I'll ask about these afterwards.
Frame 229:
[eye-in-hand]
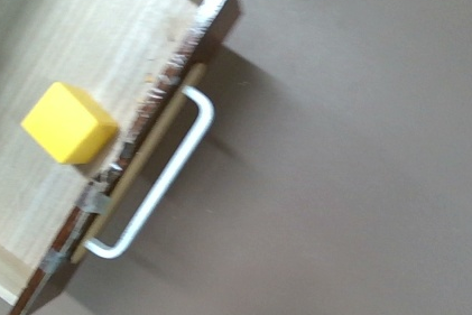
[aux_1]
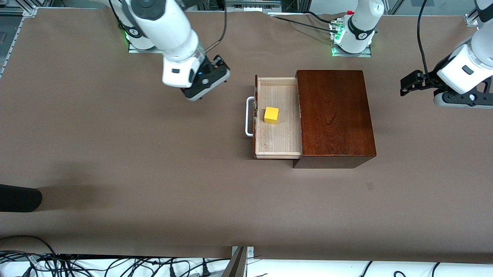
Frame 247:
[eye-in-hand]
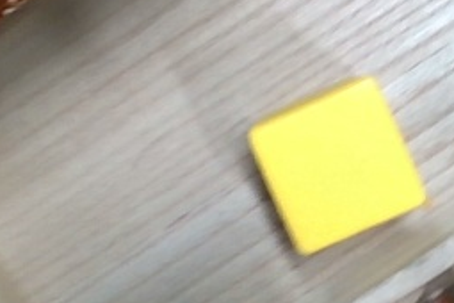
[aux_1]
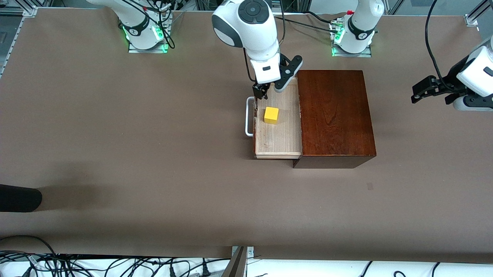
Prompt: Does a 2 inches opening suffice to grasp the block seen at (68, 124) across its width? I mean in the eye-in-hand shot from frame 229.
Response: no

